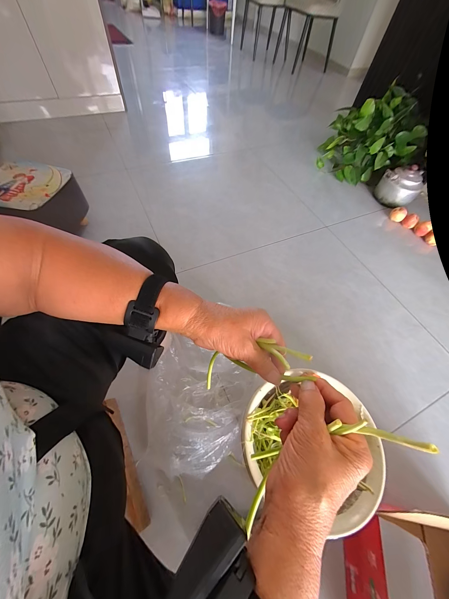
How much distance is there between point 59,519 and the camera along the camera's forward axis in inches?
7.44

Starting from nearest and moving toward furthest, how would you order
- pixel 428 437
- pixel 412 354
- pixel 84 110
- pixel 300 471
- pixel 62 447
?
pixel 300 471 < pixel 62 447 < pixel 428 437 < pixel 412 354 < pixel 84 110

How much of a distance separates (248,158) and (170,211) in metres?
0.625

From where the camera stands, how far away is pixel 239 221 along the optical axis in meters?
1.116

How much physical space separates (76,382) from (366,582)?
0.677 metres

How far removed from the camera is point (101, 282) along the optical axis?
0.249 m

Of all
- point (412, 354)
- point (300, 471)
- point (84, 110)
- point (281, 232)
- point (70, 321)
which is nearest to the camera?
point (300, 471)

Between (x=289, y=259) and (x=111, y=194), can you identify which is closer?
(x=289, y=259)

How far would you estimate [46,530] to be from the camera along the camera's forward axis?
18.0 centimetres

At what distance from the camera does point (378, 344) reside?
80.6 cm

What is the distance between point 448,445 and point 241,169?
4.731 feet

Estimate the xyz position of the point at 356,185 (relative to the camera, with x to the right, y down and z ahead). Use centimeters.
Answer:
(78.5, -67.7, 134.1)

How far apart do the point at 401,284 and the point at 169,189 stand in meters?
1.223

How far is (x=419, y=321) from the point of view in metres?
0.901

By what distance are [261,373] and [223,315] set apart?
0.078 m

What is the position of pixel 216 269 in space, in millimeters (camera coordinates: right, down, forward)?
(-32, -125, 934)

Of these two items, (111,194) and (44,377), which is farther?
(111,194)

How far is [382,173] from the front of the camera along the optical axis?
1.266 meters

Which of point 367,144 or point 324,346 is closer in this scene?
point 324,346

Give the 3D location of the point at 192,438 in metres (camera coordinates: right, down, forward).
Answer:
(-0.088, 0.375, 0.610)

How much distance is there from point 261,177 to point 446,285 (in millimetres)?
1054

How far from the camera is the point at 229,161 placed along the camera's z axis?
4.306 ft

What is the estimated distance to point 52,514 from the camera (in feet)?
0.615
